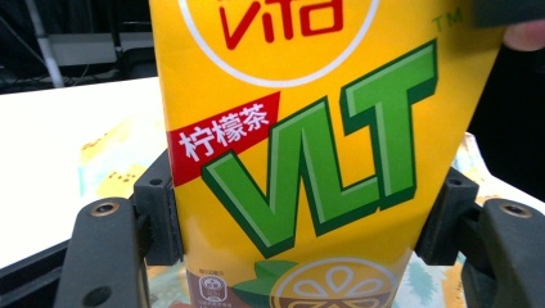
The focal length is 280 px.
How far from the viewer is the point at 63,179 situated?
0.230m

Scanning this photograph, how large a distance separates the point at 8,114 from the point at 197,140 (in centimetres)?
35.4

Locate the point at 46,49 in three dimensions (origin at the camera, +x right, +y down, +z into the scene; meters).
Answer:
(-1.043, -0.485, 1.279)

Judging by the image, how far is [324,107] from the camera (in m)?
0.058

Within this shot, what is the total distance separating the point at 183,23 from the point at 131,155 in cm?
12.7

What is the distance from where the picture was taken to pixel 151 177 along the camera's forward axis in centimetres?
7.6

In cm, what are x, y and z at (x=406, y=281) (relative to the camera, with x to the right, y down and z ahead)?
(7.5, 7.2, 15.5)

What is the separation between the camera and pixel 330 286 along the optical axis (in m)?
0.082

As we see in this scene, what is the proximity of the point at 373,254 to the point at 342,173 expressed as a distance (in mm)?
29

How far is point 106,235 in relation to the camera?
0.199 ft

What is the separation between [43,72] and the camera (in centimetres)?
154.0

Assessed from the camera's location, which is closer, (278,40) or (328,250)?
(278,40)

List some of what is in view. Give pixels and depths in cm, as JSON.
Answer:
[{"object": "lemon tea carton", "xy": [302, 154], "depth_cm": 6.3}]

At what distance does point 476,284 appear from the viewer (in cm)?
6.6

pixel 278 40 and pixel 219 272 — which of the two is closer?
pixel 278 40

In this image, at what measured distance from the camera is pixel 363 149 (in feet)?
0.205

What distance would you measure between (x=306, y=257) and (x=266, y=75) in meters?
0.050
